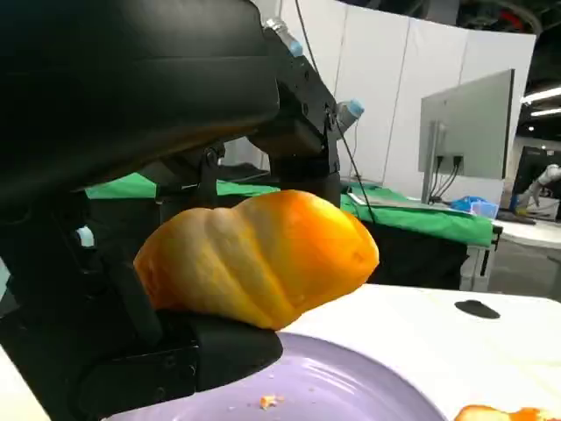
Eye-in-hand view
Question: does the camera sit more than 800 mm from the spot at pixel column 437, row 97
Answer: yes

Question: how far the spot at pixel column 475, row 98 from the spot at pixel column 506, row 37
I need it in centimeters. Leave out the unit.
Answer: 122.9

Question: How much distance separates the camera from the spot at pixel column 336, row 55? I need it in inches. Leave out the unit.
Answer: 79.6

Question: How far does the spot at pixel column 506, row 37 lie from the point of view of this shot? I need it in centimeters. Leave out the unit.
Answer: 205.5

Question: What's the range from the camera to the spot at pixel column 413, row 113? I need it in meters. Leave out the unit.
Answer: 2.107

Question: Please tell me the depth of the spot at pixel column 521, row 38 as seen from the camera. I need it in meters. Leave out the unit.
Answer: 2.054

